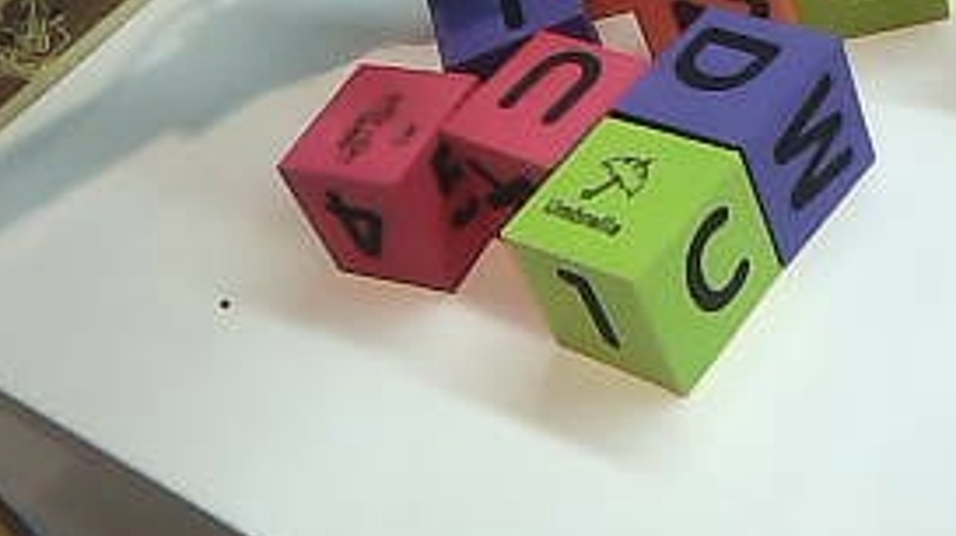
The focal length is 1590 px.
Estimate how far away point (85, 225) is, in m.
0.610
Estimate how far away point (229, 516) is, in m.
0.472
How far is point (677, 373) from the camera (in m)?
0.440
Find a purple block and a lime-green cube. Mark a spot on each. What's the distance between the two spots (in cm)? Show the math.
Purple block: pixel (754, 85), depth ≈ 45.7 cm
Lime-green cube: pixel (646, 253), depth ≈ 42.1 cm
Gap across the image ≈ 5.7 cm
Depth gap = 45.7 - 42.1 = 3.6 cm
Distance = sqrt(gap across the image^2 + depth gap^2) = sqrt(5.7^2 + 3.6^2) = 6.7 cm
